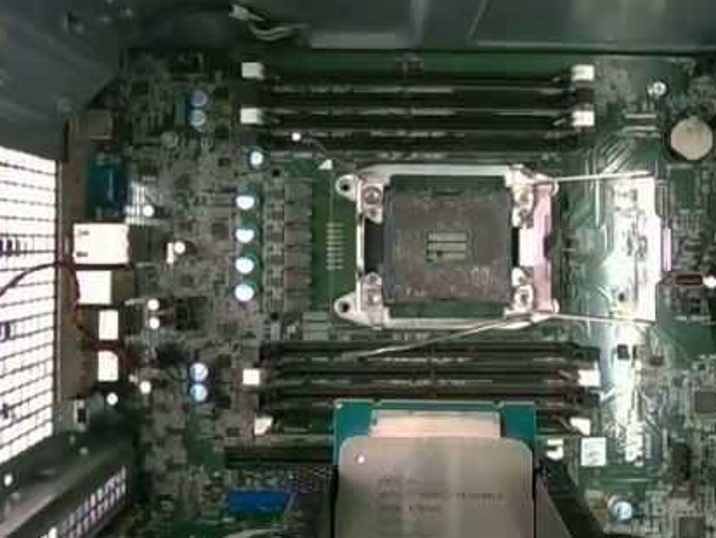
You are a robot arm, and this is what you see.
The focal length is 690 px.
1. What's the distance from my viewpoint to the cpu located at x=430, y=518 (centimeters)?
It's roughly 15.4 cm from the lens.
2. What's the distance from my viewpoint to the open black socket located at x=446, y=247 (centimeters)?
It's roughly 31.5 cm from the lens.
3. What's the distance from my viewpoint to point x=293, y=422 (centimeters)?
It's roughly 31.9 cm from the lens.
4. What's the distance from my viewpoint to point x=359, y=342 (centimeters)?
It's roughly 31.7 cm from the lens.
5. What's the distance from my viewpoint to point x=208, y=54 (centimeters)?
It's roughly 31.8 cm from the lens.
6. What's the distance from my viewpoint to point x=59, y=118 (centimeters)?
It's roughly 26.5 cm from the lens.
